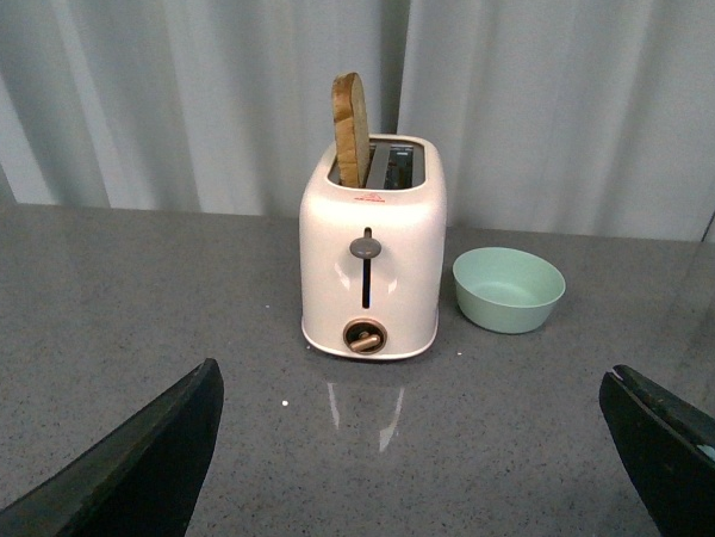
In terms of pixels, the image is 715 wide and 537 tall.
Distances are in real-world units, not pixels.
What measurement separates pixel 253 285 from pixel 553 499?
386 mm

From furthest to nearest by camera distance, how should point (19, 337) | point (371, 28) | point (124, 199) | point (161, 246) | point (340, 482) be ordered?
point (124, 199)
point (161, 246)
point (371, 28)
point (19, 337)
point (340, 482)

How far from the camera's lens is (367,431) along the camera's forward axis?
0.39 m

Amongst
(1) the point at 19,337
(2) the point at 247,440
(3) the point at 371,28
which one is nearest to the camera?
(2) the point at 247,440

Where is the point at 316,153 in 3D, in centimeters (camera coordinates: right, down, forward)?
(-5.7, -16.1, 67.2)

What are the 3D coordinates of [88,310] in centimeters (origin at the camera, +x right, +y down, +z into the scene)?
(-29.6, 4.7, 52.5)

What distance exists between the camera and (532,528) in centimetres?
31.4

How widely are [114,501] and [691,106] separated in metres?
0.74

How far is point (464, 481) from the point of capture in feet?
1.13

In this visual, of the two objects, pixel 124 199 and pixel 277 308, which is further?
pixel 124 199

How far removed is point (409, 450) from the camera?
36.9cm

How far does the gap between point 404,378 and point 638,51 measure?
0.49 metres

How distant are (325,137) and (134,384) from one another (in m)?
0.40

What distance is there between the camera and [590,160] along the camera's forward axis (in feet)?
2.15

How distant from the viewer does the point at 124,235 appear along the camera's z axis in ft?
2.25

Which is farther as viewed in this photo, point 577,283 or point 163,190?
point 163,190

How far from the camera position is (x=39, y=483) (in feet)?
1.11

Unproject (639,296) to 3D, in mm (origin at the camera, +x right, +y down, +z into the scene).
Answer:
(343, 34, 568)

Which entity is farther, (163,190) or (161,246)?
(163,190)

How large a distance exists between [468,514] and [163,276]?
44.2 cm

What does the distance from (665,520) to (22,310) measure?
614 millimetres

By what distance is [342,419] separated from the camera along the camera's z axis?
0.39 m

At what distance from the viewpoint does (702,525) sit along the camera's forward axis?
72mm
